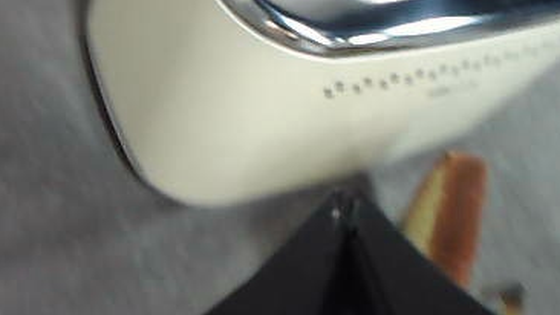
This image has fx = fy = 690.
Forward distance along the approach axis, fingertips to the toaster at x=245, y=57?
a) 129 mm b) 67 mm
a
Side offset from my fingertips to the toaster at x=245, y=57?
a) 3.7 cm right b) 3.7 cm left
b
